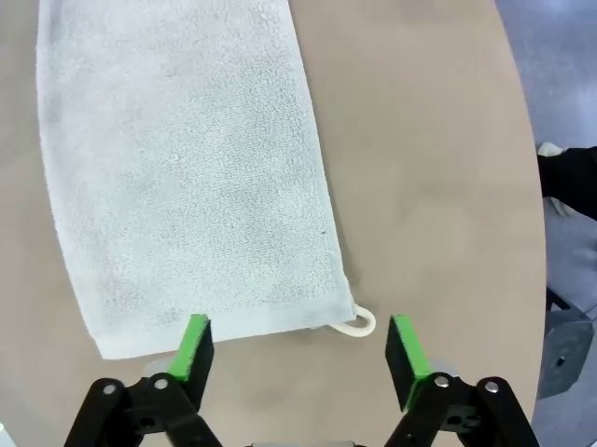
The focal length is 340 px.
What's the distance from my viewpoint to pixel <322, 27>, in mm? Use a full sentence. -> Along the camera's viewing axis, pixel <322, 27> is 182 mm out.
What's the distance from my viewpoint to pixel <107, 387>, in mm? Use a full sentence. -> Along the camera's viewing axis, pixel <107, 387> is 93 mm out.
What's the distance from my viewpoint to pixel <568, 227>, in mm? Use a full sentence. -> Along the camera's viewing axis, pixel <568, 227> is 1097 mm out.
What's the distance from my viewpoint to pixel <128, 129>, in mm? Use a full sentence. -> Along the camera's viewing axis, pixel <128, 129> is 191 mm out.
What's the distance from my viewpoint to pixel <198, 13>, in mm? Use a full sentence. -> Along the camera's viewing axis, pixel <198, 13> is 179 mm out.
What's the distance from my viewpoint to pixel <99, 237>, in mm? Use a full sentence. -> Along the camera's viewing axis, pixel <99, 237> is 203 mm out.
